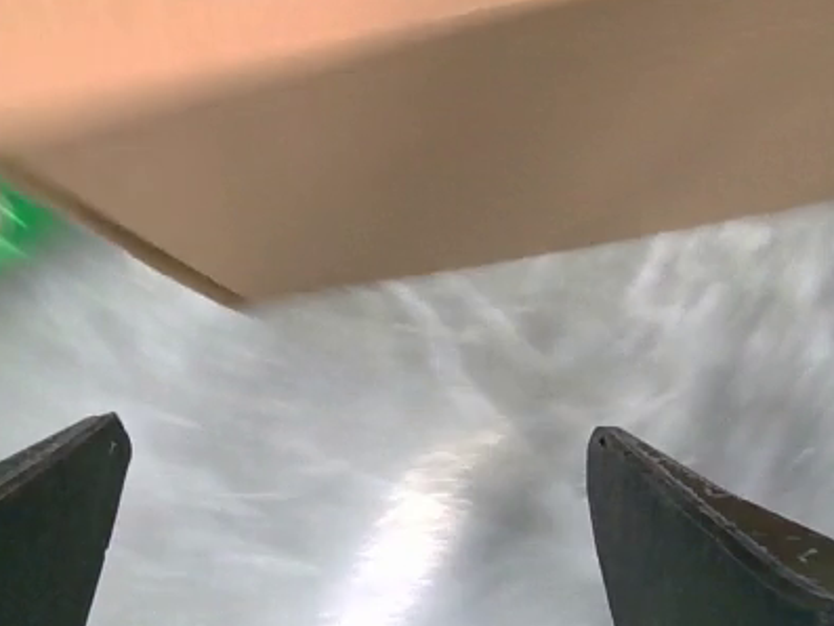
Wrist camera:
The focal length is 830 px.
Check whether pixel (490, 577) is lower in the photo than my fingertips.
Yes.
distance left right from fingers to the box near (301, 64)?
Close to 1.4cm to the left.
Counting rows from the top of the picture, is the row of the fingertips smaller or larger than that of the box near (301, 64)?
The row number is larger for the fingertips.
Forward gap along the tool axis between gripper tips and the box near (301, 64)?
8.6cm along the approach axis.
